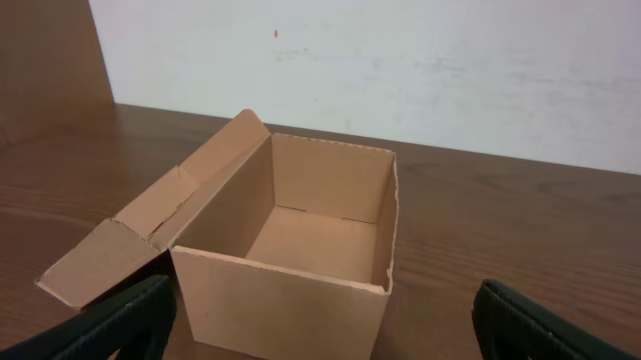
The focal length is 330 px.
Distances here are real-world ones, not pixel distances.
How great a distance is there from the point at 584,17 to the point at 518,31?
8.5 cm

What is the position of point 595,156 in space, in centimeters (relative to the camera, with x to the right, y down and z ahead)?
(47.7, -4.2, 56.1)

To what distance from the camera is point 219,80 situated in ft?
2.044

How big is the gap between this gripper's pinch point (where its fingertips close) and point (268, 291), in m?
0.120

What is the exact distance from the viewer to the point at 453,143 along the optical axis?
59.8 cm

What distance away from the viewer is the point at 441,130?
590mm

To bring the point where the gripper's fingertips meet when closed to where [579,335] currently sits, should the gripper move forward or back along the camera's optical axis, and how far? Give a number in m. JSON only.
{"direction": "back", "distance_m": 0.032}

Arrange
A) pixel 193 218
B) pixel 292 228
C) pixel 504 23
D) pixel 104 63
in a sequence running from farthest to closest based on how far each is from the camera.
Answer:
pixel 104 63
pixel 504 23
pixel 292 228
pixel 193 218

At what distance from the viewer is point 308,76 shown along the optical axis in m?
0.586

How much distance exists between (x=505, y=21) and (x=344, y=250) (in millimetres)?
425

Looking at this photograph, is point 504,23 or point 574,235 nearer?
point 574,235

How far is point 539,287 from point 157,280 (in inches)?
14.49

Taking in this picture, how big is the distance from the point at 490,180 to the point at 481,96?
0.146 meters

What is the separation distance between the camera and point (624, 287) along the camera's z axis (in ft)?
1.110

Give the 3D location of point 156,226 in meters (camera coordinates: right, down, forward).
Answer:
(-0.189, 0.052, 0.370)

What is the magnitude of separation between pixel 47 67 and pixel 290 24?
411 mm

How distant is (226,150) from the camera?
1.295ft

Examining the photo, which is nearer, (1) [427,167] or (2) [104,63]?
(1) [427,167]

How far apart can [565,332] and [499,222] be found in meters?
0.400

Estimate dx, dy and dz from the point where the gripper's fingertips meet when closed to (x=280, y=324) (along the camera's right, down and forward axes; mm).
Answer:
(-27, 65, 126)

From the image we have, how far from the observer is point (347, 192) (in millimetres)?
383

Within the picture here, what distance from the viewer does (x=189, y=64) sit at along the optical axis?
61.7 centimetres

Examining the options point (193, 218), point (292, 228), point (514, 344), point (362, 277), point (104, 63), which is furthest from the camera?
point (104, 63)

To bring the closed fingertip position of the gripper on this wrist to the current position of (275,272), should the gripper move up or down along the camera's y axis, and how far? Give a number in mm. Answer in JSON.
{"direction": "down", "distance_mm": 21}

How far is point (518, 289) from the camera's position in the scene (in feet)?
1.071

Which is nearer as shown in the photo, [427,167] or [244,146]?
[244,146]

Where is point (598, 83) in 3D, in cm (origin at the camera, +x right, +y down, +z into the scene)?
(43.3, -15.3, 50.4)
